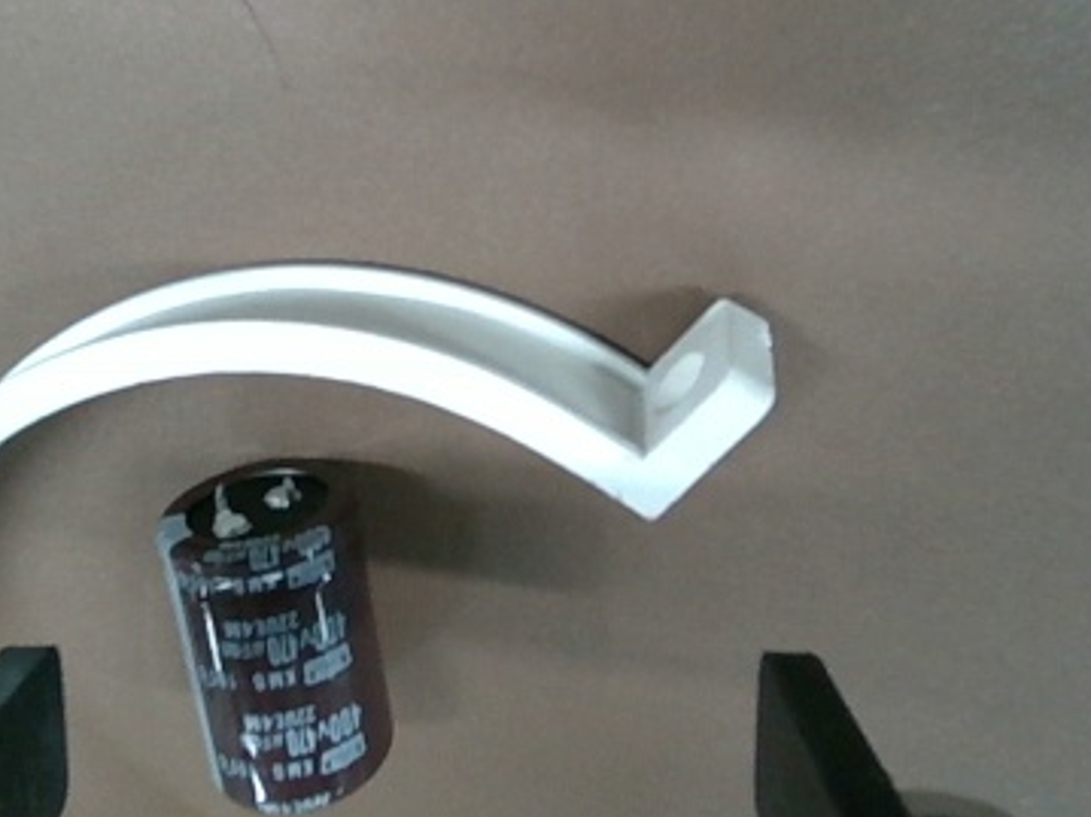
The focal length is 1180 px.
The capacitor at column 281, row 636 appears at a camera distance of 17 cm.
Measured end to end, the capacitor at column 281, row 636 is approximately 5 cm.
The width of the capacitor at column 281, row 636 is 3 cm.
The camera sees the white clip at column 351, row 338 at a depth of 16 cm.
